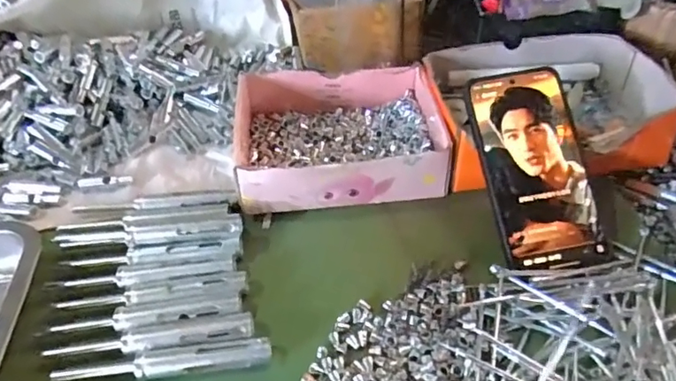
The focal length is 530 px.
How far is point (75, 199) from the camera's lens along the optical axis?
0.49 meters

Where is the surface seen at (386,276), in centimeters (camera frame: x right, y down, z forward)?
(3.7, 6.6, 40.5)

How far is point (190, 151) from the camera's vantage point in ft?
1.71

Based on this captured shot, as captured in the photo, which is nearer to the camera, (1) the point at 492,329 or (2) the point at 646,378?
(2) the point at 646,378

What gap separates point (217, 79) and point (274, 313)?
29.0 centimetres

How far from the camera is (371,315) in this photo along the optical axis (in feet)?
1.24

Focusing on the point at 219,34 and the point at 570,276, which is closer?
the point at 570,276

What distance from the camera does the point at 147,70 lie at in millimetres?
565

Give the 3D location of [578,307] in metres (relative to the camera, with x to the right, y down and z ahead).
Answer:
(0.159, 0.077, 0.352)

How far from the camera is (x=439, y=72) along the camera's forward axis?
0.51 metres

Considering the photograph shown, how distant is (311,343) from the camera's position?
0.37m

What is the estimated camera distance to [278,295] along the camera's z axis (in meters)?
0.40

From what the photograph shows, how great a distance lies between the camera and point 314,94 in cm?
51.8

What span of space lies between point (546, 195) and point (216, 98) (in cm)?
34.5

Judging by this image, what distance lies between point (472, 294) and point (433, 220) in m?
0.08

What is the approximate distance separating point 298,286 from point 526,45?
0.33 m

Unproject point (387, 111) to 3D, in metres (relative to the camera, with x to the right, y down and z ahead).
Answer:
(0.048, -0.077, 0.515)

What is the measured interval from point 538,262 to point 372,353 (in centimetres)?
13.9

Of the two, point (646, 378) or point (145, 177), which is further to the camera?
point (145, 177)

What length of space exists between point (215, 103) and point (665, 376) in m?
0.46

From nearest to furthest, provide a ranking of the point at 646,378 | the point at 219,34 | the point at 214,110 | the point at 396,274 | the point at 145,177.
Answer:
the point at 646,378 < the point at 396,274 < the point at 145,177 < the point at 214,110 < the point at 219,34

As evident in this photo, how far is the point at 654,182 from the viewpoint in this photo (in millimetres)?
454

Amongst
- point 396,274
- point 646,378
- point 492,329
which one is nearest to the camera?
point 646,378
